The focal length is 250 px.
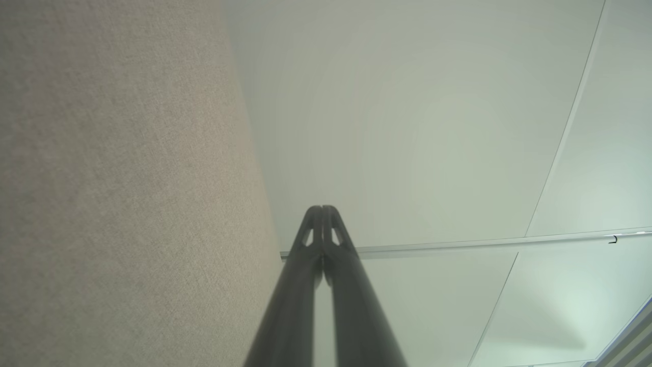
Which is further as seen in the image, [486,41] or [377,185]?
[377,185]

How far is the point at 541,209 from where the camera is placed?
767 mm

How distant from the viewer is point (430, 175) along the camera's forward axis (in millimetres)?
752

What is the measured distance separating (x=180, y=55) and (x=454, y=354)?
148.0cm

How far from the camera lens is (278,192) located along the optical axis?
2.775 feet

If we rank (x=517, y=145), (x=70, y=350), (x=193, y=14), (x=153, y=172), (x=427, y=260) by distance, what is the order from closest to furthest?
(x=70, y=350)
(x=153, y=172)
(x=193, y=14)
(x=517, y=145)
(x=427, y=260)

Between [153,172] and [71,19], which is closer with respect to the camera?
[71,19]

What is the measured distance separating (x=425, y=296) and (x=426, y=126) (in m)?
0.693

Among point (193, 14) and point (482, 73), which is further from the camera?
point (482, 73)

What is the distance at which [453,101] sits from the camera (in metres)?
0.645

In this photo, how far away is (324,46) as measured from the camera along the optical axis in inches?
24.31

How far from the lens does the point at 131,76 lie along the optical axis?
0.555 feet

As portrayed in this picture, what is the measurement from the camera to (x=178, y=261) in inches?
8.20

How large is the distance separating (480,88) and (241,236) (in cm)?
66.3

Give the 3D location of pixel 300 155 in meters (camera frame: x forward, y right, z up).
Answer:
(0.771, -0.078, 0.118)

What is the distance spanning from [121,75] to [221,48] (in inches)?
8.12

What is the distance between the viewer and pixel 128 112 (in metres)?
0.166

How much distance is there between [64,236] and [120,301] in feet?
0.185

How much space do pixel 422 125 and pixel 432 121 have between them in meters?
0.029

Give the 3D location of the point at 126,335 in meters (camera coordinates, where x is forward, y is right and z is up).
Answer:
(0.158, -0.132, -0.093)

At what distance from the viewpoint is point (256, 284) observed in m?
0.380

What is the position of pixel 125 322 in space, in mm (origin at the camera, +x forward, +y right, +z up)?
(158, -132, -85)

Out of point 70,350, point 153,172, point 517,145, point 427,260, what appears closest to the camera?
point 70,350
